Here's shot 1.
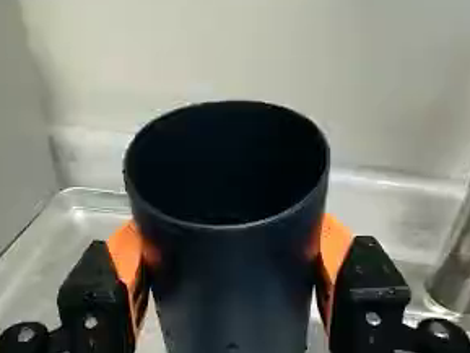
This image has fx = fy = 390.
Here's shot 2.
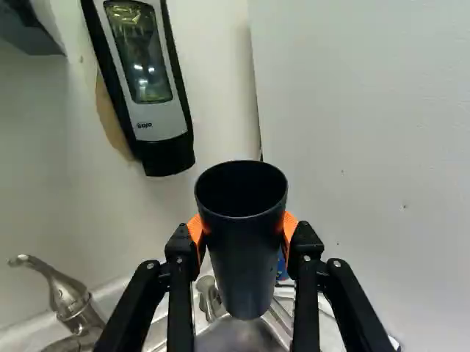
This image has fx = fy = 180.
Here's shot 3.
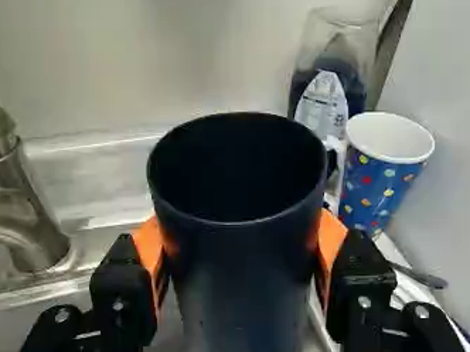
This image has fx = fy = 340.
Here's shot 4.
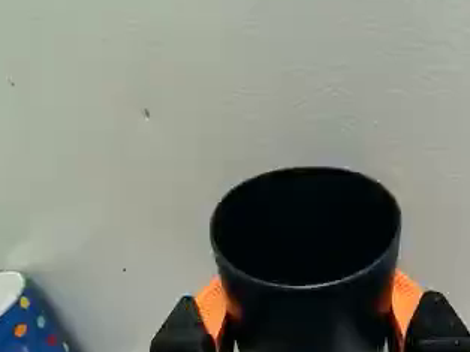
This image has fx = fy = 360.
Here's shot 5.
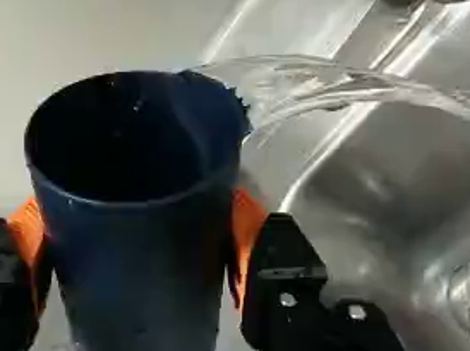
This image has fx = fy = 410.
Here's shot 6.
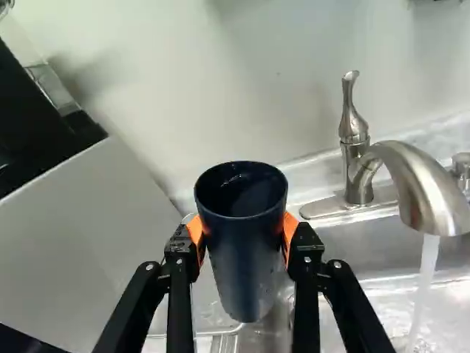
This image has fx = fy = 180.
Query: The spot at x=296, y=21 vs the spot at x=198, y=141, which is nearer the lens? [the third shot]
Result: the spot at x=198, y=141
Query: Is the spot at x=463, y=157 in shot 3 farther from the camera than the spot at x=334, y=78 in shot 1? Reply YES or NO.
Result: NO
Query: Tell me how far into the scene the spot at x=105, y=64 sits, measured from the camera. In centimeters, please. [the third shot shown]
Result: 36.7 centimeters
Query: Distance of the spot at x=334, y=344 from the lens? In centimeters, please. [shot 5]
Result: 13.1 centimeters
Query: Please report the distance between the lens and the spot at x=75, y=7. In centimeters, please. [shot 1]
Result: 42.7 centimeters
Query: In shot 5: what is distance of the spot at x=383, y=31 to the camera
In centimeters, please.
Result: 38.7 centimeters
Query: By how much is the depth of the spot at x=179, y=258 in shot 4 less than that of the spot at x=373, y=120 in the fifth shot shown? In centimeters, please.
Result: 12.9 centimeters
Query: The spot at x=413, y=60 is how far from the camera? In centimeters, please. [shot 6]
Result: 32.6 centimeters
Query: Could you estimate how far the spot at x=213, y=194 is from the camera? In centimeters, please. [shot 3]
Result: 15.3 centimeters
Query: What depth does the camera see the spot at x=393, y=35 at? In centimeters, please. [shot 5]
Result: 37.7 centimeters
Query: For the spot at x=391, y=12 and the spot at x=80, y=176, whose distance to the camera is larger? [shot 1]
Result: the spot at x=80, y=176
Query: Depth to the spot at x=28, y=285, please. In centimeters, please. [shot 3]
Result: 36.2 centimeters
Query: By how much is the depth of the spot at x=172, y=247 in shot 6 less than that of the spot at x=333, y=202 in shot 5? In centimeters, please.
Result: 31.0 centimeters
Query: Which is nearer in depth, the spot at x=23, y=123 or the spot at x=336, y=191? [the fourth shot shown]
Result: the spot at x=336, y=191
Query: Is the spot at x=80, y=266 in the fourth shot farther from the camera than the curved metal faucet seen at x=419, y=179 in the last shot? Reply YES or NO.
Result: YES
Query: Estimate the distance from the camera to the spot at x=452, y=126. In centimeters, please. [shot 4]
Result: 15.5 centimeters
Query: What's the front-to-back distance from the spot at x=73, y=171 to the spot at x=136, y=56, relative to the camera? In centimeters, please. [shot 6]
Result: 7.2 centimeters
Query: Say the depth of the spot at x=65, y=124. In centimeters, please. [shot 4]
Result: 24.7 centimeters
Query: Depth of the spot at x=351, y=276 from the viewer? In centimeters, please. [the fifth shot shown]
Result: 42.5 centimeters
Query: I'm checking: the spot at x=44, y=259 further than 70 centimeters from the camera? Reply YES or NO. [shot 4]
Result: NO
